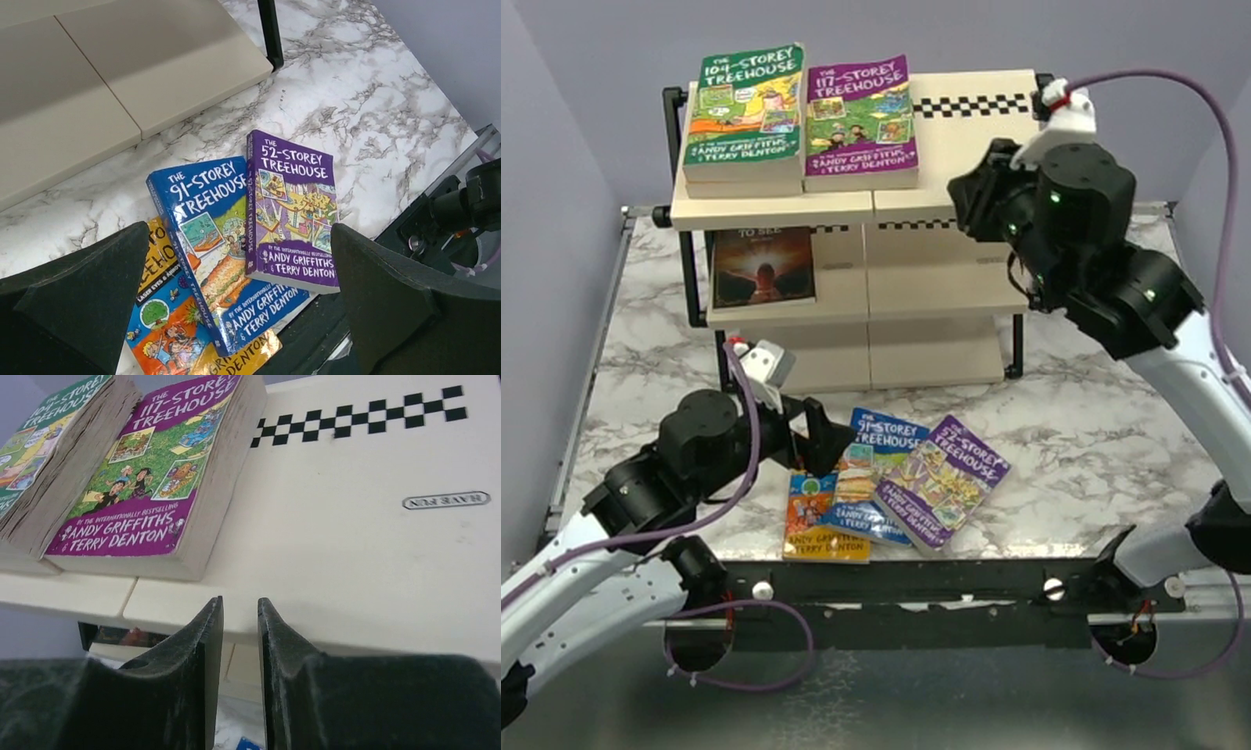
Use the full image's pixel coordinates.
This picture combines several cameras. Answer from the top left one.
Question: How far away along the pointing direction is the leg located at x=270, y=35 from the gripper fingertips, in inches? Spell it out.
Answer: Sixteen inches.

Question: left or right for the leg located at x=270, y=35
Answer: Right.

